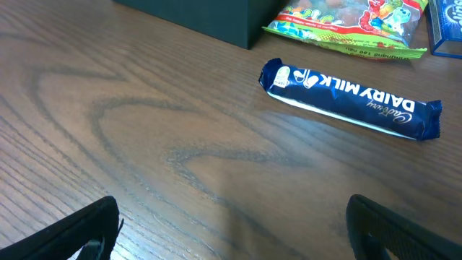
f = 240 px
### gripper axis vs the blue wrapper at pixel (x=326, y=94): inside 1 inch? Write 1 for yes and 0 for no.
0

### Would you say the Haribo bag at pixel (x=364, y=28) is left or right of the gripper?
right

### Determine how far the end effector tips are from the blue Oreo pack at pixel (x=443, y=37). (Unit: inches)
10.6

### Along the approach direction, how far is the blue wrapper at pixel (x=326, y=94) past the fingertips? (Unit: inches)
4.5

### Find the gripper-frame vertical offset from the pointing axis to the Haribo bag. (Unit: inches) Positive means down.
-2.6

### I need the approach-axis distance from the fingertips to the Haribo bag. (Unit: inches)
6.7

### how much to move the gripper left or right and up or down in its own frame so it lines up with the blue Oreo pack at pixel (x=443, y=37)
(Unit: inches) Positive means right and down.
8.0, -2.3

